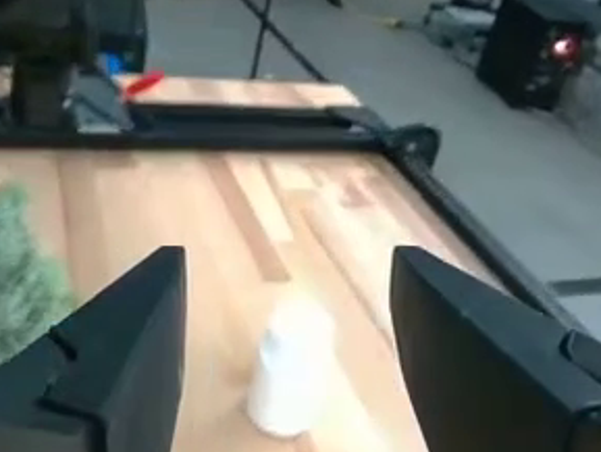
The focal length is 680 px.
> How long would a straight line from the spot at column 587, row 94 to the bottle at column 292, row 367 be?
387 cm
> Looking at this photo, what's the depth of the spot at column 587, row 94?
382 cm
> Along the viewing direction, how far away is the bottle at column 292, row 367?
39 cm
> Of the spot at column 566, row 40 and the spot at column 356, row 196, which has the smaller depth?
the spot at column 356, row 196
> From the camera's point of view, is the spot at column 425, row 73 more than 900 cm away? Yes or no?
no
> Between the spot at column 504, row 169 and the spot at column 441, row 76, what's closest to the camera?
the spot at column 504, row 169
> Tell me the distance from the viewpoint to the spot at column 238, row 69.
322 cm
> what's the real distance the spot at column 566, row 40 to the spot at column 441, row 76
66 cm
